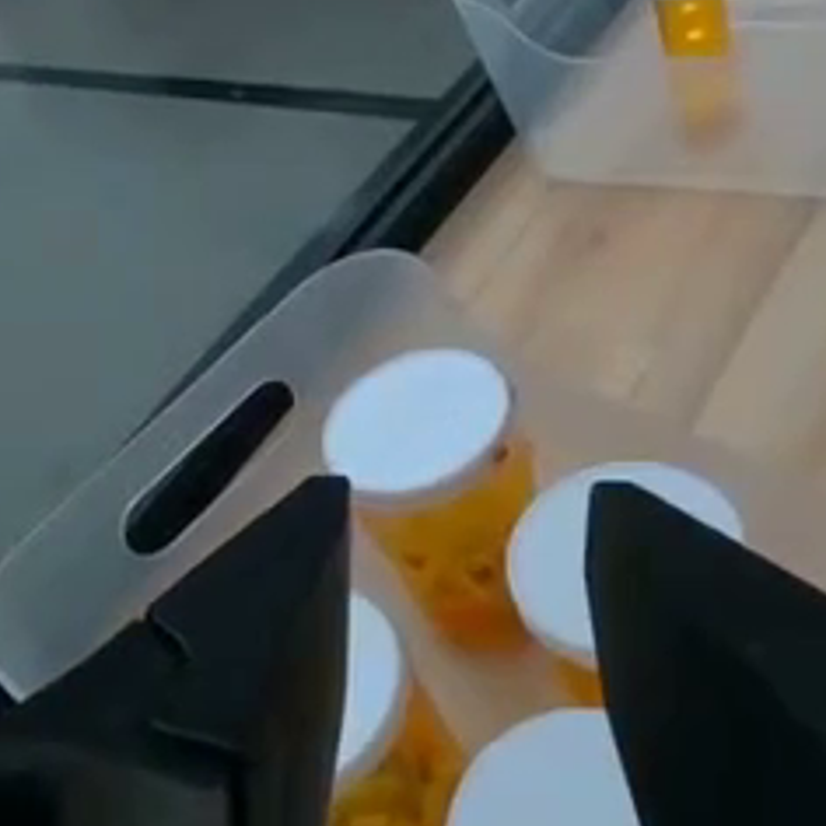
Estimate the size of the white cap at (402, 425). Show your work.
Actual size ~ 4.3 cm
Edges: (327, 425), (505, 425)
Size in the image = 505 - 327 = 178 px
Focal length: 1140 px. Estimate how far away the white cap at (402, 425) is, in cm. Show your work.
Distance from the camera = focal length * actual size / size in the image = 1140 * 4.3 / 178 = 27.5 cm
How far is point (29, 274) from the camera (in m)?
2.290
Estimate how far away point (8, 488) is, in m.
1.814
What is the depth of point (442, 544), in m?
0.270
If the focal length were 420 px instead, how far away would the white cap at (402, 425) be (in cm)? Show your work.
Distance from the camera = focal length * actual size / size in the image = 420 * 4.3 / 178 = 10.1 cm
